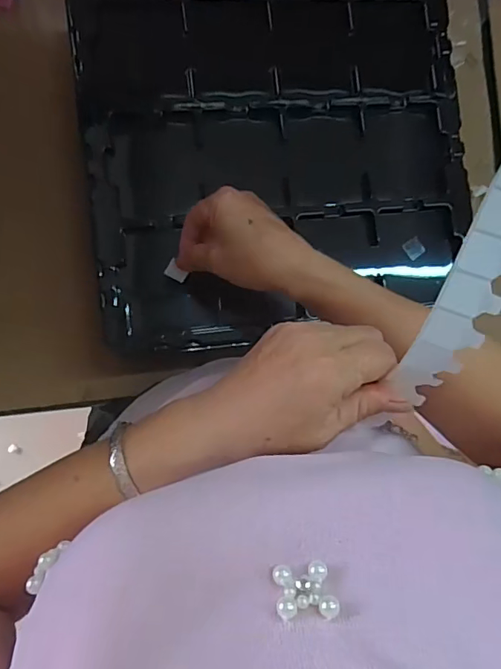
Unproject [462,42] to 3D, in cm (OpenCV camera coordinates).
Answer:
(26.5, -36.6, 63.4)

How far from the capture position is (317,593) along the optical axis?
0.195 m

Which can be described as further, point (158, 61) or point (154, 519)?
point (158, 61)

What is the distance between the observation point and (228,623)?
0.186m

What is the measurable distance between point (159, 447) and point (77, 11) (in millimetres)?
394

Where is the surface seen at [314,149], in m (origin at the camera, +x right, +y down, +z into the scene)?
(0.062, -0.179, 0.488)

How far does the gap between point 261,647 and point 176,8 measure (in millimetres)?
503

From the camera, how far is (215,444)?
28.2cm

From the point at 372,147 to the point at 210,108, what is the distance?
165 millimetres

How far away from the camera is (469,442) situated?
350 mm

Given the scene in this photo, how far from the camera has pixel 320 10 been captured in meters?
0.494

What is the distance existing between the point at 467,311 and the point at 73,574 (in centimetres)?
21.8

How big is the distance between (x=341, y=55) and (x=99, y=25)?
0.759ft

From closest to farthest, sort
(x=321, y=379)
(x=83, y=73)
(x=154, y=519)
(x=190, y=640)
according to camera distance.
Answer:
(x=190, y=640), (x=154, y=519), (x=321, y=379), (x=83, y=73)

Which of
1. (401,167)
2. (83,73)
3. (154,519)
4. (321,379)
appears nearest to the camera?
(154,519)

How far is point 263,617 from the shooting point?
7.42 inches

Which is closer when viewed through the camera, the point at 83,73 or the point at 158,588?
the point at 158,588

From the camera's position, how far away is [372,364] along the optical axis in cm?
27.8

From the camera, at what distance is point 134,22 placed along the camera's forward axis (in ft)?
1.475

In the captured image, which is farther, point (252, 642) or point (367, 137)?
point (367, 137)

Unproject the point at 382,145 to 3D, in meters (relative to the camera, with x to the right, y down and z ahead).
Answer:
(0.132, -0.189, 0.504)

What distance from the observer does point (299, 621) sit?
0.188 m
